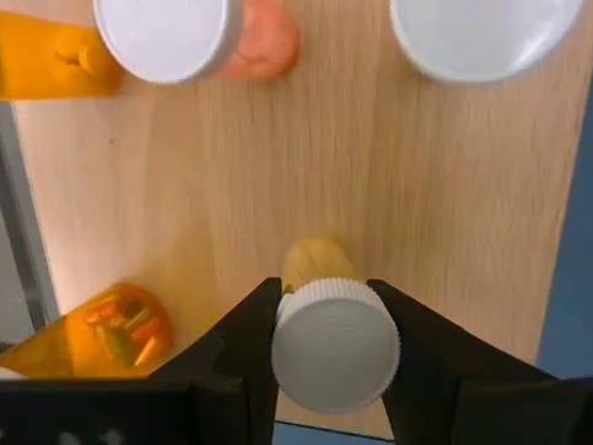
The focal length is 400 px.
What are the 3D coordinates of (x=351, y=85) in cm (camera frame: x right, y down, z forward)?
(1.7, -4.2, 12.3)

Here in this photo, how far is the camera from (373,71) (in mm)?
121

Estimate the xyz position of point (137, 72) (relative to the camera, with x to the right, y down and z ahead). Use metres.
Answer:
(-0.029, -0.027, 0.072)

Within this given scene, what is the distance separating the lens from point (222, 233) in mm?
149

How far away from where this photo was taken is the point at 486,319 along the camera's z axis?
0.451 ft

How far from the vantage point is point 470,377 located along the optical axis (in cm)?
5.8

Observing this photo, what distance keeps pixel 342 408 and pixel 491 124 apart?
9.1 centimetres

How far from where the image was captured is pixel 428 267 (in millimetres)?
136

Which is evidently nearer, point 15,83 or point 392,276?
point 15,83

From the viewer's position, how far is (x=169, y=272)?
16.0cm

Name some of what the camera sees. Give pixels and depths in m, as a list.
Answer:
- orange bottle (119, 326): 0.152 m
- white cap (335, 351): 0.076 m

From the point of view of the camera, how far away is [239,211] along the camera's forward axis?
0.145 meters

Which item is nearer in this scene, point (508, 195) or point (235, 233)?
point (508, 195)

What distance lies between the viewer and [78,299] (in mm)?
177

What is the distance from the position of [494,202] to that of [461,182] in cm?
1.2

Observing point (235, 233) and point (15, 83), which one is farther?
point (235, 233)

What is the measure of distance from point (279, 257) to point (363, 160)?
0.047 metres

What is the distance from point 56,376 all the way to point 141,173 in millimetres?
73
